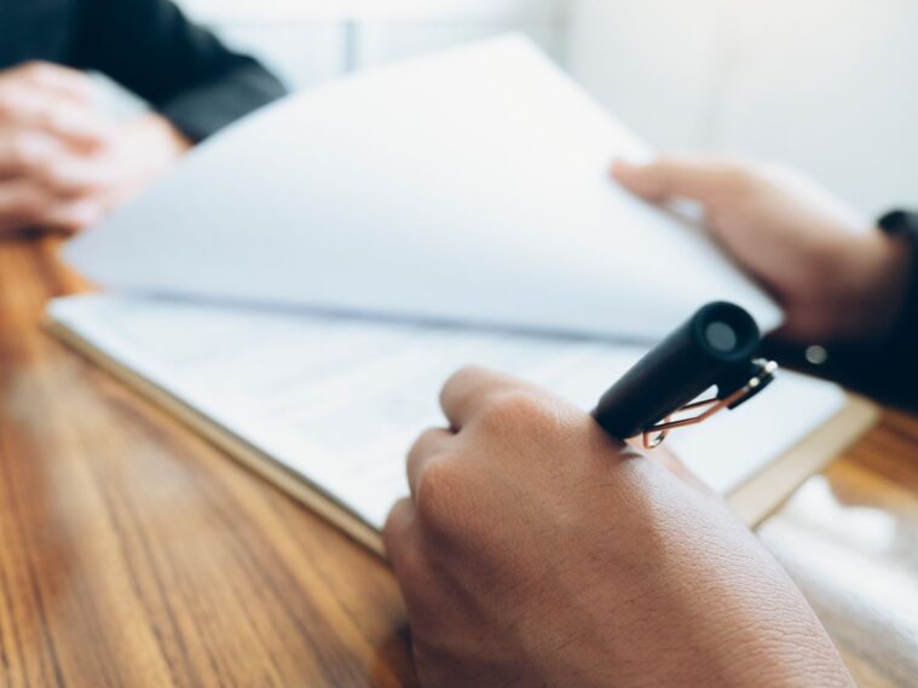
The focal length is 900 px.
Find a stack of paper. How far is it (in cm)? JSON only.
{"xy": [415, 279], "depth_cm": 36.5}
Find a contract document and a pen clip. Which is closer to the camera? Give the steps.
Contract document: pixel (390, 394), depth ≈ 31.3 cm
Pen clip: pixel (711, 404), depth ≈ 18.9 cm
Comparison: 18.9 < 31.3
Answer: pen clip
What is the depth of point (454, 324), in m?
0.375
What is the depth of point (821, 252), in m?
0.356
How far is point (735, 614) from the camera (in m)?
0.180
